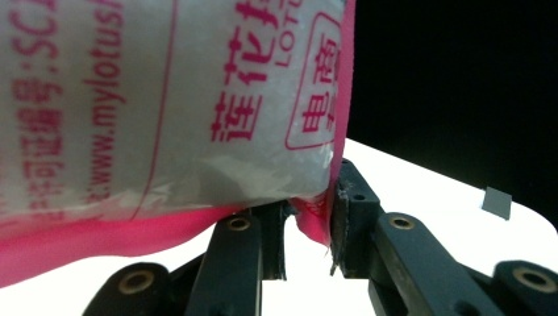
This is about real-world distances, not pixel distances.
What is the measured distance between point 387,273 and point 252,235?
0.112 feet

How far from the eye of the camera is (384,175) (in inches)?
10.00

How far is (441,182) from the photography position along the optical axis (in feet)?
0.827

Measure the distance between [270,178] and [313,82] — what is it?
0.080 feet

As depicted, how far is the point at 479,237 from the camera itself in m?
0.200

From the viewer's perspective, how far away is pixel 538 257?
7.44 inches

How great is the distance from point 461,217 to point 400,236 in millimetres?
188

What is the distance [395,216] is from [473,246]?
0.161 meters

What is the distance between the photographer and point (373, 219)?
0.076 metres

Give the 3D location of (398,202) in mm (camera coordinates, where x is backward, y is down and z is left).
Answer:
(-226, 35, -94)

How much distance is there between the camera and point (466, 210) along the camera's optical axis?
0.224 metres

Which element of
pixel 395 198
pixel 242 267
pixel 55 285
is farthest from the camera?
pixel 395 198

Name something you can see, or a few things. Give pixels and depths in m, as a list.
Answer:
- plastic bag [163,99]: 0.049 m

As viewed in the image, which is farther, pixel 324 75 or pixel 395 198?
pixel 395 198

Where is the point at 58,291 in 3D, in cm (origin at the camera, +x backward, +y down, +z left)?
(-14.3, 6.7, 11.2)

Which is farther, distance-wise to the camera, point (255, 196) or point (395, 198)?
point (395, 198)

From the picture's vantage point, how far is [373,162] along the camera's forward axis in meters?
0.270

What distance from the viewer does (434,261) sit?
2.27 inches
